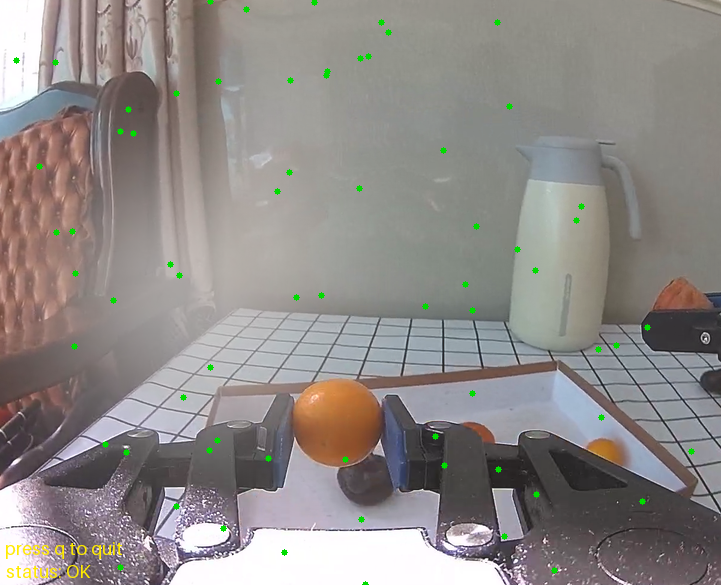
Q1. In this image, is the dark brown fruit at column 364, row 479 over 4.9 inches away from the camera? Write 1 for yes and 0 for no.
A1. 1

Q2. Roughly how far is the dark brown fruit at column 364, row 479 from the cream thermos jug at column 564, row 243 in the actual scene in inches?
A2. 14.8 inches or so.

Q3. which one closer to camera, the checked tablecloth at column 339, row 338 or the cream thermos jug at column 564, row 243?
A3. The cream thermos jug is the nearer one.

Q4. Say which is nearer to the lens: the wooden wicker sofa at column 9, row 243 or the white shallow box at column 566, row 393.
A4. It looks like the white shallow box is nearer.

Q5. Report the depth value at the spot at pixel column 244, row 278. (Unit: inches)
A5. I'd estimate 29.5 inches.

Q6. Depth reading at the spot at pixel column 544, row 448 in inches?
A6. I'd say 3.6 inches.

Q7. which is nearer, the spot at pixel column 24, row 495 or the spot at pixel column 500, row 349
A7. The spot at pixel column 24, row 495, I think.

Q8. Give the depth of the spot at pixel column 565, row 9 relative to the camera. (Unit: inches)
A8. Its depth is about 21.2 inches.

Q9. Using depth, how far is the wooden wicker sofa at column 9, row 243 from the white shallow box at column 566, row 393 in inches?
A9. 32.0 inches or so.

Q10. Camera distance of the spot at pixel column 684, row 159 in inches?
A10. 22.1 inches or so.

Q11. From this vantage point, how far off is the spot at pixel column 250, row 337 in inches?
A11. Maybe 23.9 inches.

